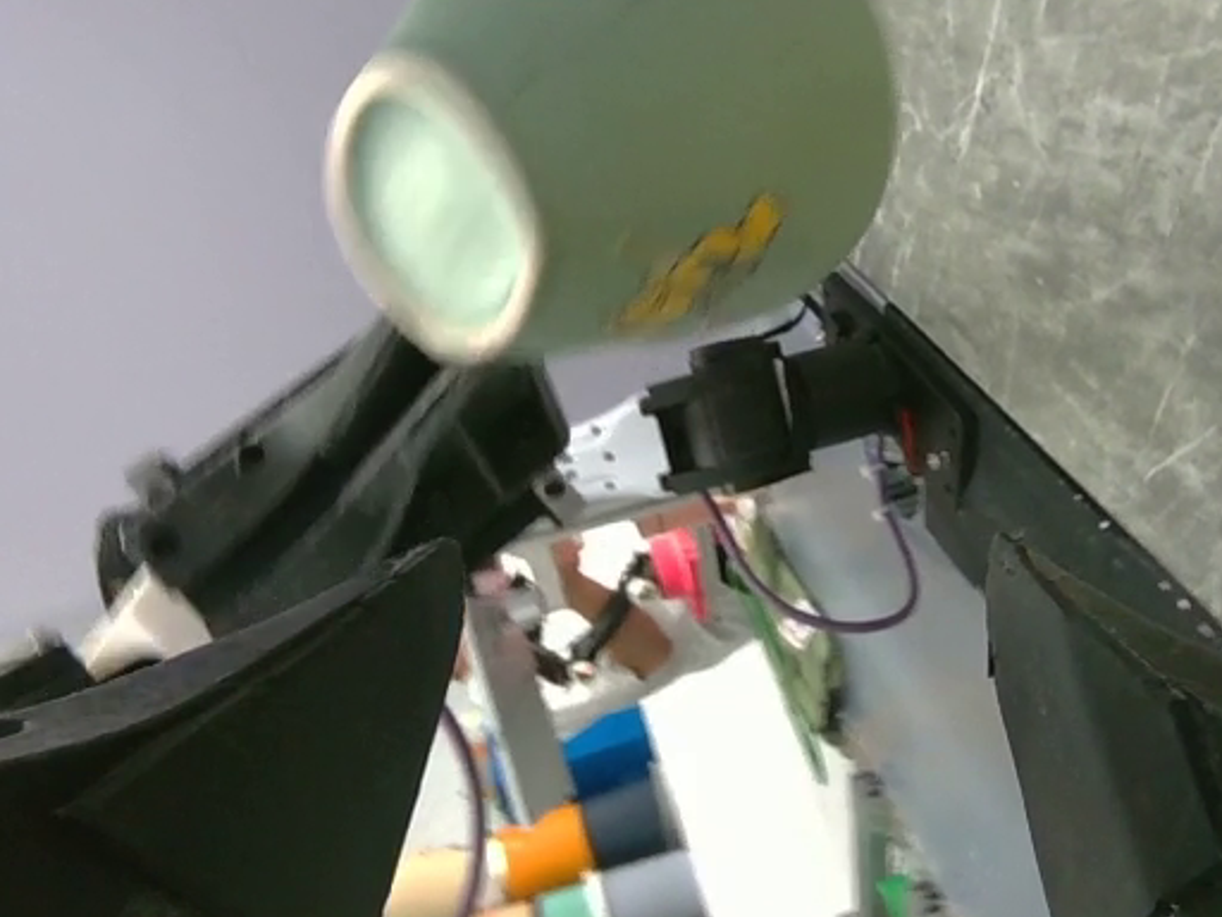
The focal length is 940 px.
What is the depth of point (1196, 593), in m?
0.36
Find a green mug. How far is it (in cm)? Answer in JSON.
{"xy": [621, 125], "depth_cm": 12.9}
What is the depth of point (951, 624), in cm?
61.0
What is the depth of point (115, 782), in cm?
6.9
